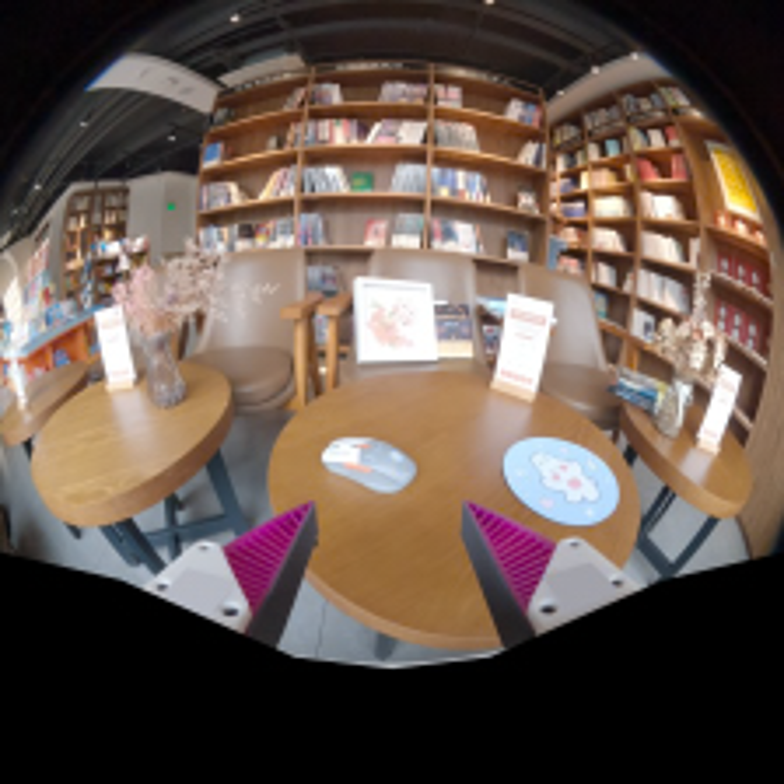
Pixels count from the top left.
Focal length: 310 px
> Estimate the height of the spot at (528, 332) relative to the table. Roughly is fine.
around 14 cm
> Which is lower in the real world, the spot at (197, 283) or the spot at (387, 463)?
the spot at (387, 463)
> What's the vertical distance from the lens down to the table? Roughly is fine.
around 28 cm
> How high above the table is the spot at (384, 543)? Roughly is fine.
around 0 cm
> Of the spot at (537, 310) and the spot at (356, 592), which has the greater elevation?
the spot at (537, 310)
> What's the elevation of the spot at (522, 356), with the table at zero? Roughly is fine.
around 9 cm
